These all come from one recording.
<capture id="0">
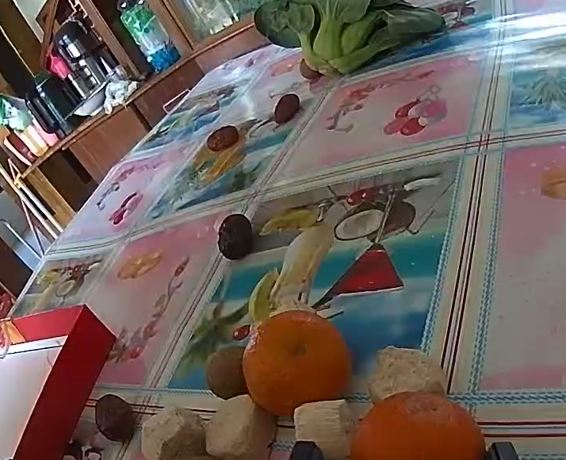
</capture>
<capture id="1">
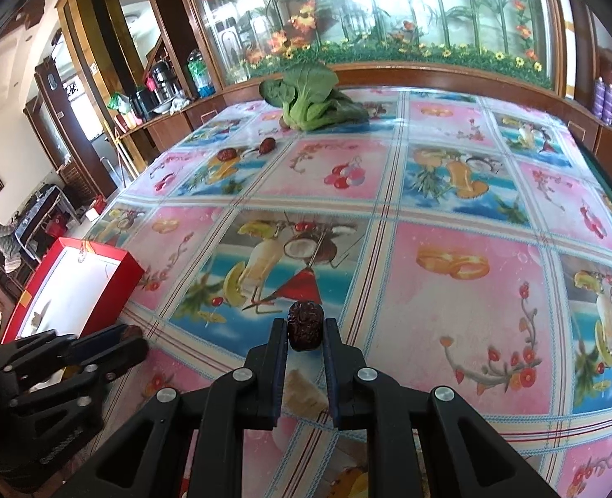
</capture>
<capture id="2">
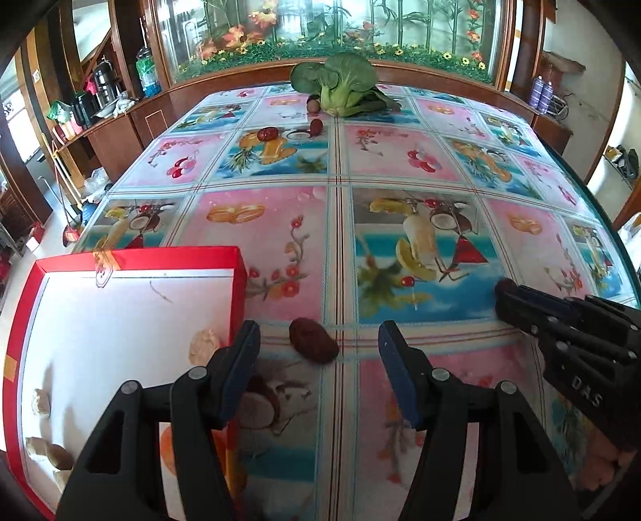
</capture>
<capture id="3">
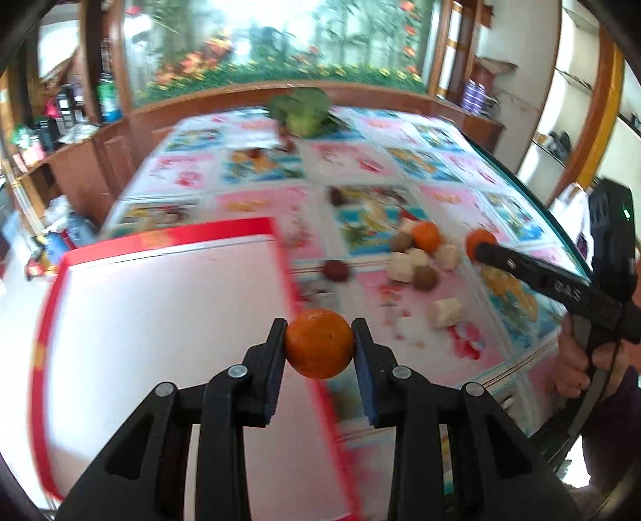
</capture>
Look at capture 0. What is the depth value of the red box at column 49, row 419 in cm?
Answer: 22.6 cm
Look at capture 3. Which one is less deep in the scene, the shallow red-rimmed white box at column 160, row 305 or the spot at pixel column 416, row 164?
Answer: The shallow red-rimmed white box at column 160, row 305
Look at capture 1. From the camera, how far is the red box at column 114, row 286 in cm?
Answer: 18.0 cm
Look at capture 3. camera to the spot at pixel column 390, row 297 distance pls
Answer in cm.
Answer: 21.6 cm
